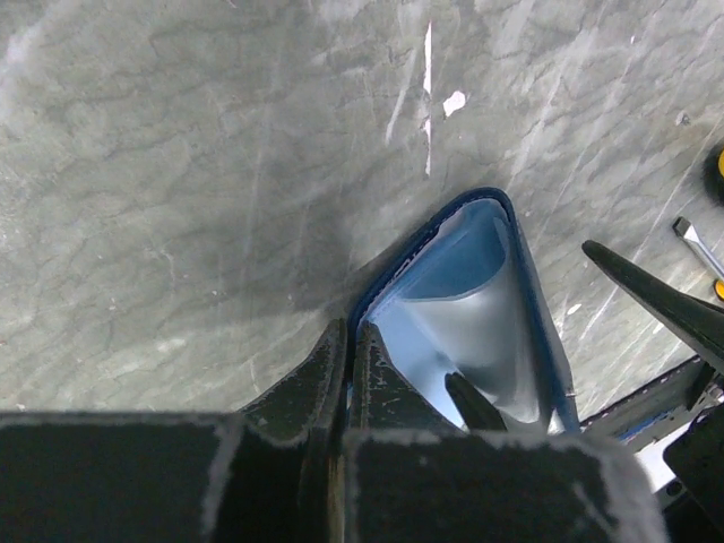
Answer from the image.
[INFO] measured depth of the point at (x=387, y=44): 117 millimetres
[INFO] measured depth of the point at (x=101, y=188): 108 millimetres
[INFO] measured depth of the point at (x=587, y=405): 321 millimetres
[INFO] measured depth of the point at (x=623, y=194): 198 millimetres
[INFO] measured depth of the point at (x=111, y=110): 100 millimetres
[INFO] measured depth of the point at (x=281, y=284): 146 millimetres
